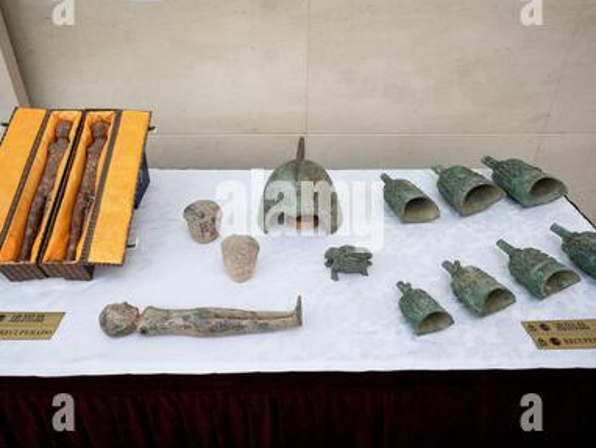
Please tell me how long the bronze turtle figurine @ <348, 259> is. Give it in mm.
About 129 mm
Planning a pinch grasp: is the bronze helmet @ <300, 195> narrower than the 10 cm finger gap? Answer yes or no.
No
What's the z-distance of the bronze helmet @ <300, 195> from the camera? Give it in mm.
About 1613 mm
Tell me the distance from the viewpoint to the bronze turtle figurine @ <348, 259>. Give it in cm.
About 153.2 cm
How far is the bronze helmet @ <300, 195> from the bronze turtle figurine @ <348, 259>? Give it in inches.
About 9.3 in
